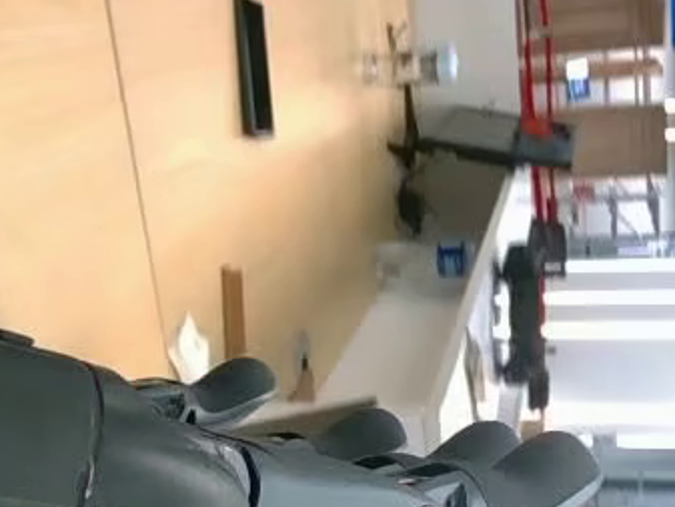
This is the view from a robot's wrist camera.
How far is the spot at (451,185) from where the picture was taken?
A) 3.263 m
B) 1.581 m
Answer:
B) 1.581 m
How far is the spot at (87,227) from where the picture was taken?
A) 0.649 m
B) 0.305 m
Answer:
A) 0.649 m
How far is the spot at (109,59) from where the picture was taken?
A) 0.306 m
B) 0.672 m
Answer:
B) 0.672 m
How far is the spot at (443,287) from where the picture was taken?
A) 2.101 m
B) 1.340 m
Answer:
B) 1.340 m
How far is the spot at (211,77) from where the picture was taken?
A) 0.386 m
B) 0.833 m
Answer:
B) 0.833 m
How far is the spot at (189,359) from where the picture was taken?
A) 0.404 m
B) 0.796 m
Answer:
B) 0.796 m
